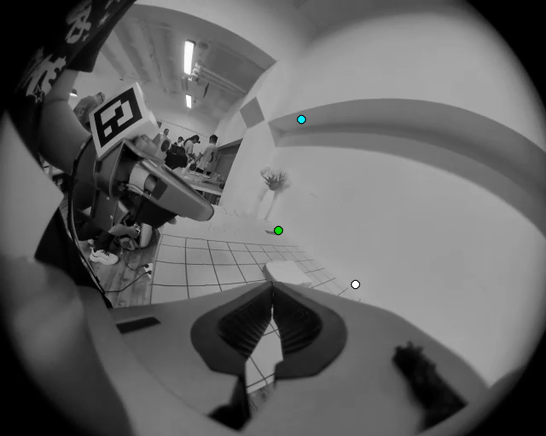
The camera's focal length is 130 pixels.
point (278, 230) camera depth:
772 mm
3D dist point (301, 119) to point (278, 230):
722 mm
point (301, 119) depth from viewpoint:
687 mm
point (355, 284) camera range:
424 mm
